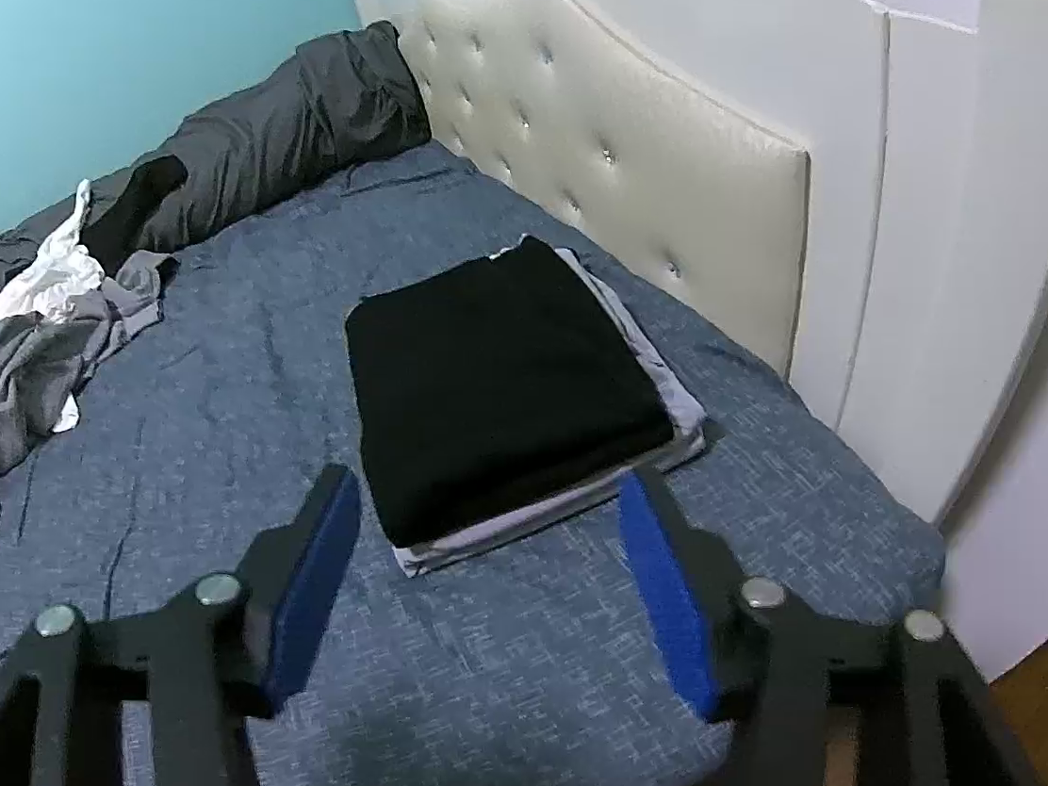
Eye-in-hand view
Operator: Point to a folded black garment. Return JSON.
Robot: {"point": [506, 383]}
